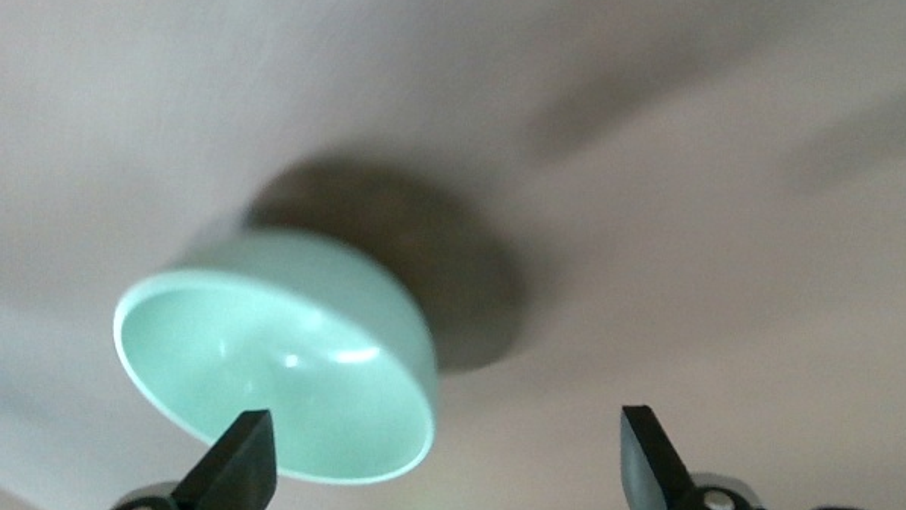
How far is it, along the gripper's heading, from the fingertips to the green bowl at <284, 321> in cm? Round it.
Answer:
Around 12cm to go.
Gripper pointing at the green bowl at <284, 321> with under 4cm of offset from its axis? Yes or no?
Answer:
No
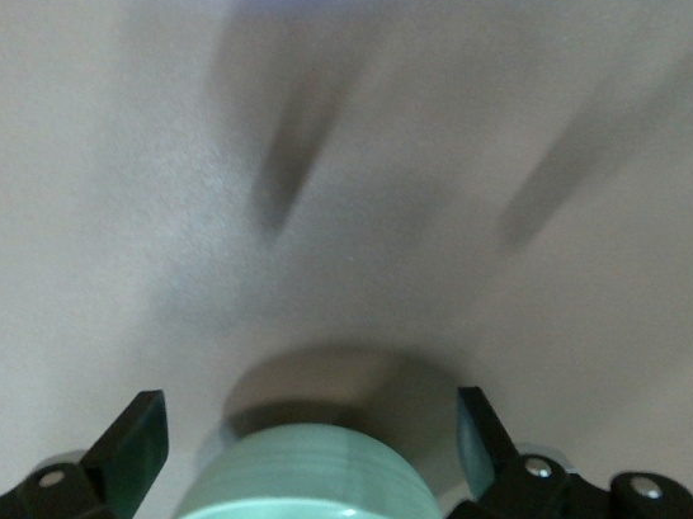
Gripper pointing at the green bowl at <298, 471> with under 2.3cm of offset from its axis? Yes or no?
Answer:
No
